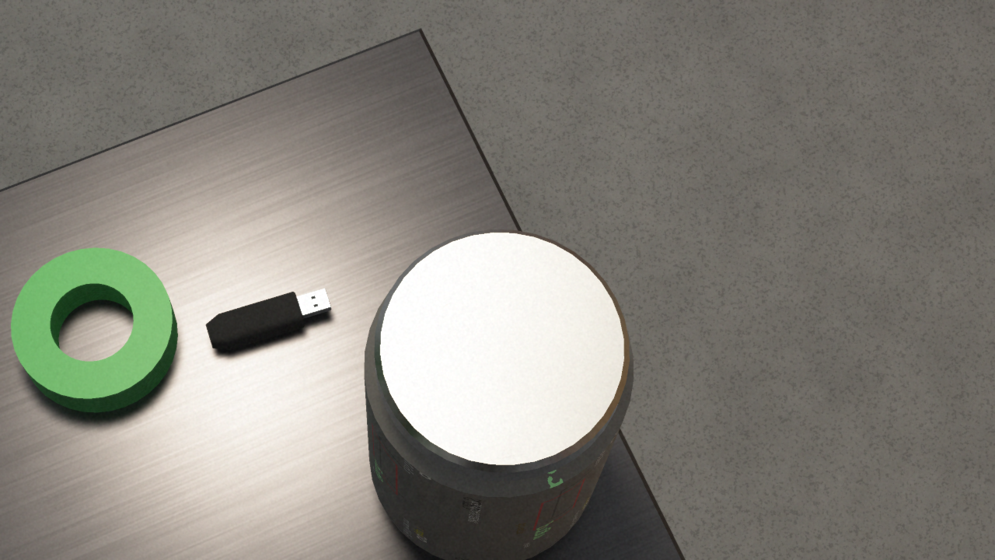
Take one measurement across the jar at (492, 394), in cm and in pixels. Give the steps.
Physical span: about 8.7 cm
Edge pixels: (365, 394), (630, 394)
Span in the image = 630 - 365 = 265 px
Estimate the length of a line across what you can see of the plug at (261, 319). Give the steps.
Physical span: about 4.9 cm
Edge pixels: (209, 336), (328, 300)
Span in the image = sqrt((328 - 209)^2 + (336 - 300)^2) = 124 px
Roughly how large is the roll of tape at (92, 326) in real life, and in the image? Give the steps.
Physical span: about 6.5 cm
Edge pixels: (58, 257), (131, 403)
Span in the image = sqrt((131 - 58)^2 + (403 - 257)^2) = 163 px
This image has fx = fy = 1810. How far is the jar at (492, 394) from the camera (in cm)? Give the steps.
Distance from the camera = focal length * physical span / span in the image = 1810 * 8.7 / 265 = 59.4 cm
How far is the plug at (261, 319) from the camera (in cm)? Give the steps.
Distance from the camera = focal length * physical span / span in the image = 1810 * 4.9 / 124 = 71.5 cm
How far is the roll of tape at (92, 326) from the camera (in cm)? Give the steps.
Distance from the camera = focal length * physical span / span in the image = 1810 * 6.5 / 163 = 72.2 cm
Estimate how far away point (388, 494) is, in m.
0.659
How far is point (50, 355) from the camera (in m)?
0.695
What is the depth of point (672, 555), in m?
0.700
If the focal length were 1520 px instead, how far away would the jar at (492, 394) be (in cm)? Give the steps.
Distance from the camera = focal length * physical span / span in the image = 1520 * 8.7 / 265 = 49.9 cm
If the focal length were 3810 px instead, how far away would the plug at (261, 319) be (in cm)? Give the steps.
Distance from the camera = focal length * physical span / span in the image = 3810 * 4.9 / 124 = 150.6 cm
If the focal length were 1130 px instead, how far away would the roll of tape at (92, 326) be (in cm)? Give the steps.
Distance from the camera = focal length * physical span / span in the image = 1130 * 6.5 / 163 = 45.1 cm
